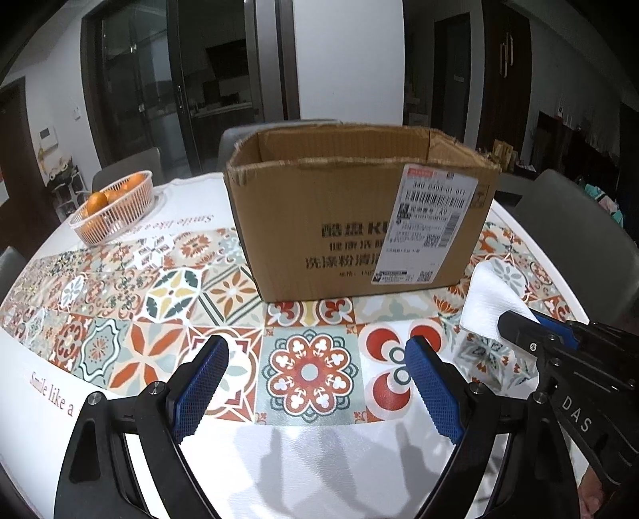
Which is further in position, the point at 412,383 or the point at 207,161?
the point at 207,161

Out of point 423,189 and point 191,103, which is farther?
point 191,103

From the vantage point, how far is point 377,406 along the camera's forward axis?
17.5 cm

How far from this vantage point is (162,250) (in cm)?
34.9

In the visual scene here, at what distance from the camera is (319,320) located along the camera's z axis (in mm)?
242

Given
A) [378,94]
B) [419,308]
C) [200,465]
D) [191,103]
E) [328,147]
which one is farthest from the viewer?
[191,103]

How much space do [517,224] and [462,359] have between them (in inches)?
13.52

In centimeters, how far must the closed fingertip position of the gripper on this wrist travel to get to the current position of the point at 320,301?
12.9

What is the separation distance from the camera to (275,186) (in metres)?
0.164

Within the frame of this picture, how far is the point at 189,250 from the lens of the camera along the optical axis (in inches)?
13.47

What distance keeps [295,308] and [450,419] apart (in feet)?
0.668

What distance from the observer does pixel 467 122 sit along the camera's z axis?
190.3 cm

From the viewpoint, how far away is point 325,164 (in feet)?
0.509

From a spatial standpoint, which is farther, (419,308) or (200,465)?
(419,308)

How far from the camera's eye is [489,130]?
1681 mm

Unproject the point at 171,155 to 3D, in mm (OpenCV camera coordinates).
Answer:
(-1022, -824, 1375)

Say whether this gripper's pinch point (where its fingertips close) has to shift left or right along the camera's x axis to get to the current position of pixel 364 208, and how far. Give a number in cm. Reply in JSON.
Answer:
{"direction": "right", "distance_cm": 3.7}

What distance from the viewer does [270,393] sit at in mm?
188

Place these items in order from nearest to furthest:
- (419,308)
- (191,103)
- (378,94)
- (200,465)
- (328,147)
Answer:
(200,465) < (419,308) < (328,147) < (378,94) < (191,103)

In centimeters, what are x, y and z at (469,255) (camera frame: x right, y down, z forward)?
(16.5, -1.7, 22.8)

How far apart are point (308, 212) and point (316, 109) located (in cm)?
128.1

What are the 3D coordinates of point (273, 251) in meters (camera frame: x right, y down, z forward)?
(-0.036, -0.017, 0.206)

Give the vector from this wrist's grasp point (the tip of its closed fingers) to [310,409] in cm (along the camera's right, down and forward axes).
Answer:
(-0.5, 7.7, 4.6)

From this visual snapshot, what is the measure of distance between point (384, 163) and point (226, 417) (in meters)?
0.234

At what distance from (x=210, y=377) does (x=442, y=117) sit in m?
3.566

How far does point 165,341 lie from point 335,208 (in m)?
0.222

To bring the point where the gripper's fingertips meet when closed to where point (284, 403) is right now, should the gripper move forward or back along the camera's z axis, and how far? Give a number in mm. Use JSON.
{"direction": "forward", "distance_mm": 50}
